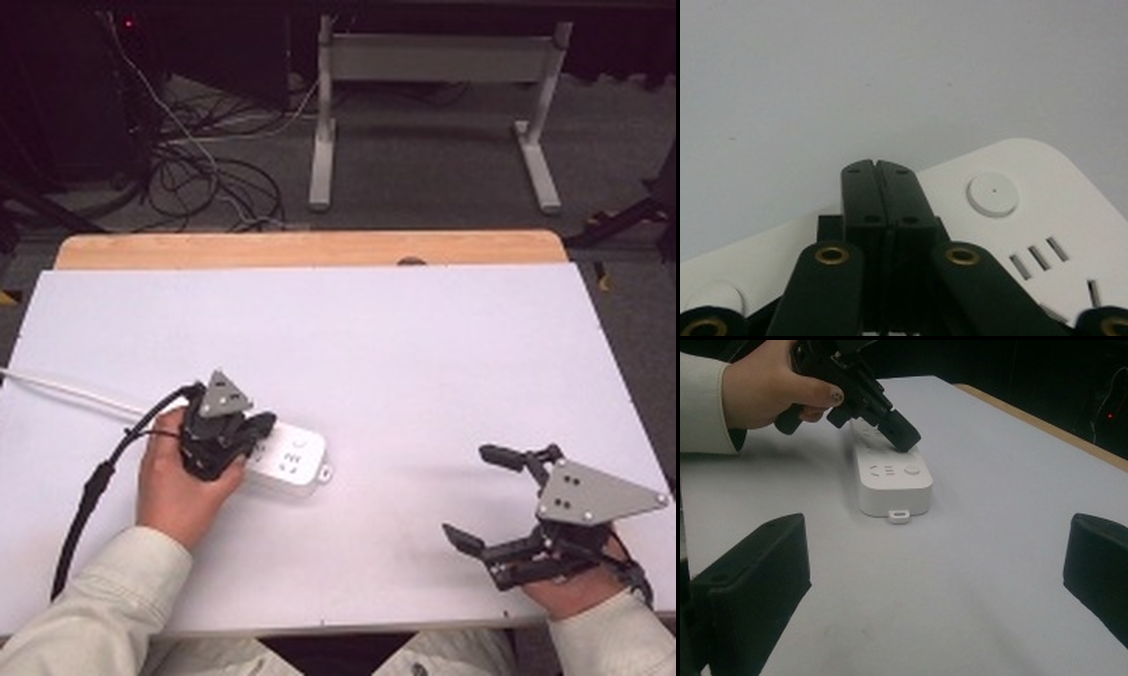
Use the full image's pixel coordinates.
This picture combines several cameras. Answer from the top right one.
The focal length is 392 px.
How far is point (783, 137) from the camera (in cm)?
16.8
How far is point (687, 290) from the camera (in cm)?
10.2
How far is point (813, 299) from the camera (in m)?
0.066
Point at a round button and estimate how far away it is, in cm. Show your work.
Pixel: (992, 194)
Opposite edges: (966, 194), (1017, 194)
Size in the image = 1017 − 966 = 51 px
Real size ≈ 1.5 cm
Distance = focal length × real size ÷ size in the image = 392 × 1.5 ÷ 51 = 11.5 cm
